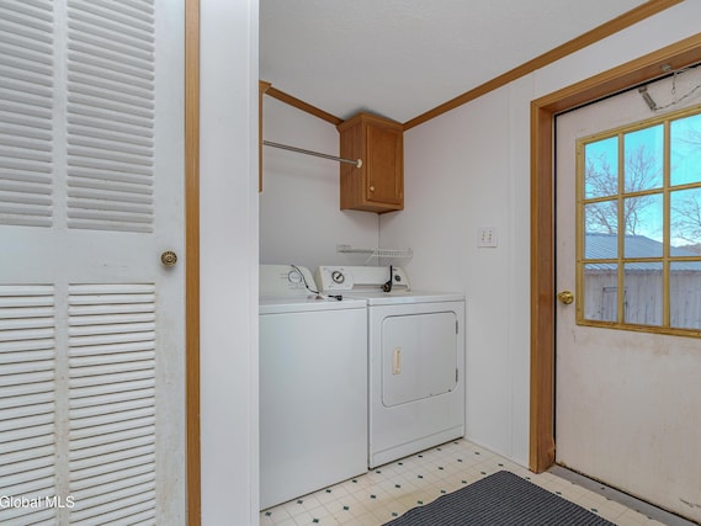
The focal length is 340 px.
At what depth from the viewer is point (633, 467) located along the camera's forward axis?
169 centimetres

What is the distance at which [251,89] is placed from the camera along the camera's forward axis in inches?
44.3

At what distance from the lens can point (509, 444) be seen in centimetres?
203

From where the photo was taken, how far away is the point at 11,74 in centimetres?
82

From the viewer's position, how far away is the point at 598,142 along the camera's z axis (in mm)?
1846

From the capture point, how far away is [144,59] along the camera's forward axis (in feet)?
3.16

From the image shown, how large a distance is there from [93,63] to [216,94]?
0.32 metres

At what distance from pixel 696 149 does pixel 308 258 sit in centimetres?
222

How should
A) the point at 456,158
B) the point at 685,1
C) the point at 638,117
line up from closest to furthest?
the point at 685,1
the point at 638,117
the point at 456,158

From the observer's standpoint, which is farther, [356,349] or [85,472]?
[356,349]

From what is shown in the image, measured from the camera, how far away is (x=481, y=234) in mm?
2206

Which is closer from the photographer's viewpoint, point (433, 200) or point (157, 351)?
point (157, 351)

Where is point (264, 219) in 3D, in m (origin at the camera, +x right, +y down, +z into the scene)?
(-0.63, -0.31, 2.42)

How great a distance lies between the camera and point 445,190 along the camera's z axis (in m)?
2.45

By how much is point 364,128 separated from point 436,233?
96cm

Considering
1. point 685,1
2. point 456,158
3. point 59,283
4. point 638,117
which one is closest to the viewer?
point 59,283

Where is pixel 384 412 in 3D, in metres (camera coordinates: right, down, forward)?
(0.20, 0.86, 1.95)

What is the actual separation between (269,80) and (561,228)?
2054mm

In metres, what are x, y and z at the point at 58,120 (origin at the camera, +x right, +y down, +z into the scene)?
(-0.77, -0.38, 0.87)

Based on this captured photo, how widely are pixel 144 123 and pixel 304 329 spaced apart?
1104 millimetres

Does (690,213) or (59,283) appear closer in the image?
(59,283)

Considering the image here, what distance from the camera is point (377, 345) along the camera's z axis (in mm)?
1925

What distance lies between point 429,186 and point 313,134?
100cm
